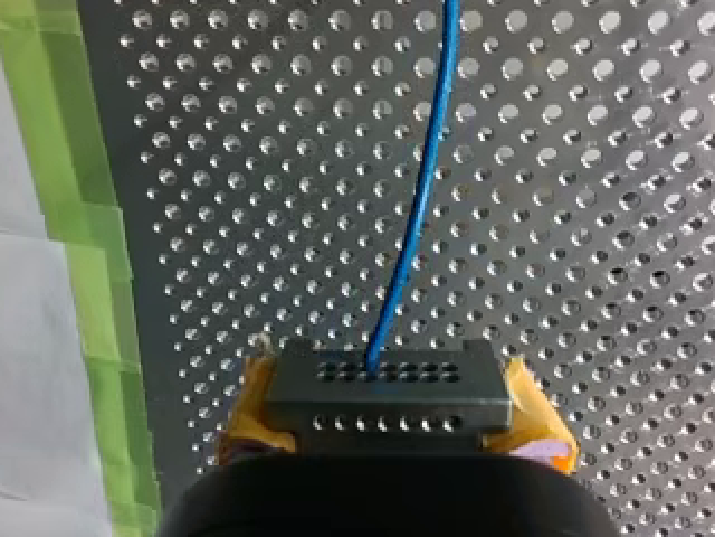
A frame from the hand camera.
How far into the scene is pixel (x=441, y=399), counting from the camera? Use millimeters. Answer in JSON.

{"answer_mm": 120}

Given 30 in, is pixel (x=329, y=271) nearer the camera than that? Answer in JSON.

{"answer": true}

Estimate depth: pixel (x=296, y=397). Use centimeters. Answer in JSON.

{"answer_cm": 12.3}

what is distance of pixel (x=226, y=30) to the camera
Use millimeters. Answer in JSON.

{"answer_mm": 330}

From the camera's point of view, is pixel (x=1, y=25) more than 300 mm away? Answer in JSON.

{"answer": true}

